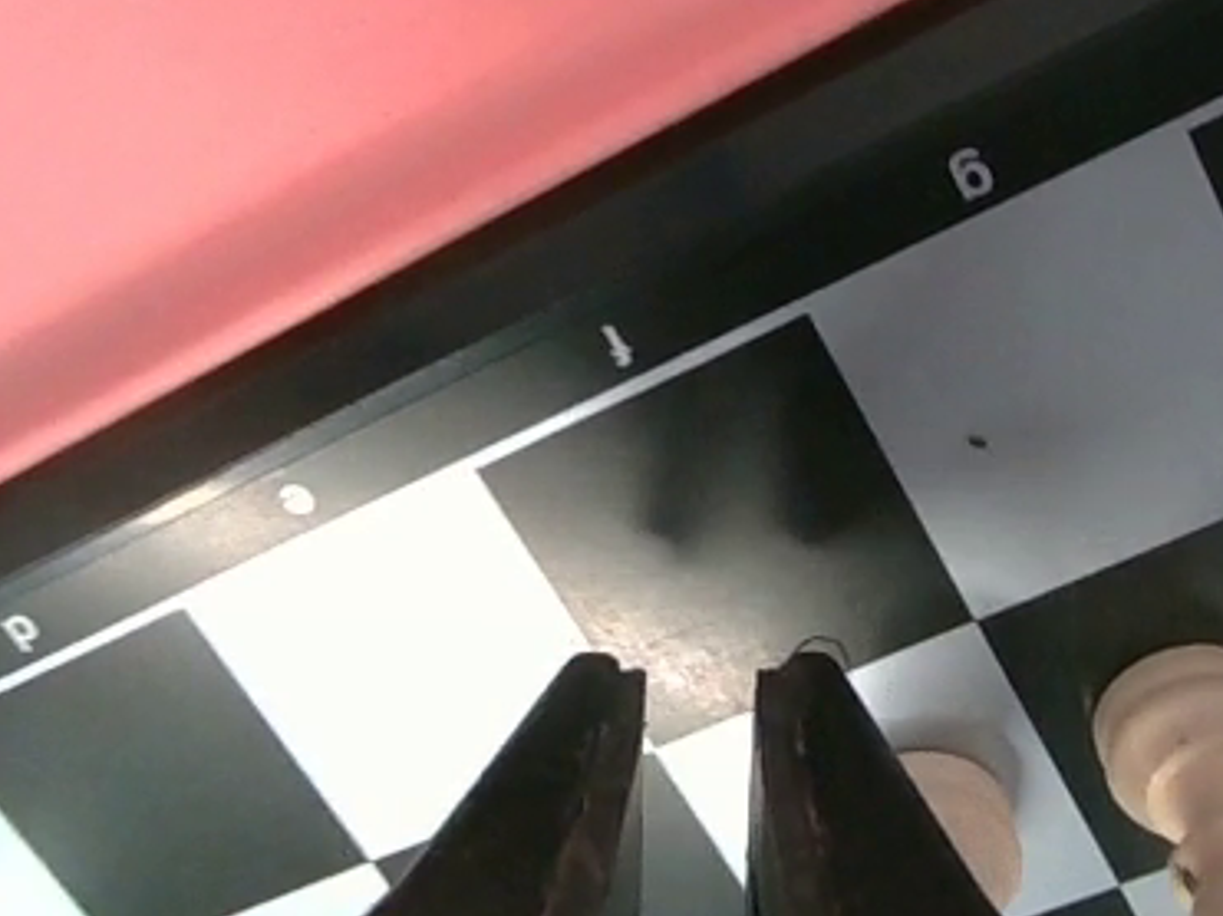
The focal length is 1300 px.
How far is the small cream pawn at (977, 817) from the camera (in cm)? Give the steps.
Actual span ≈ 1.3 cm
Opposite edges: (937, 753), (1020, 883)
Apparent span = sqrt((1020 - 937)^2 + (883 - 753)^2) = 154 px
Depth = focal length * actual span / apparent span = 1300 * 1.3 / 154 = 11.0 cm
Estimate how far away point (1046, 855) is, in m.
0.117
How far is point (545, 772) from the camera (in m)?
0.071
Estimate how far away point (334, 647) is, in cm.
11.6
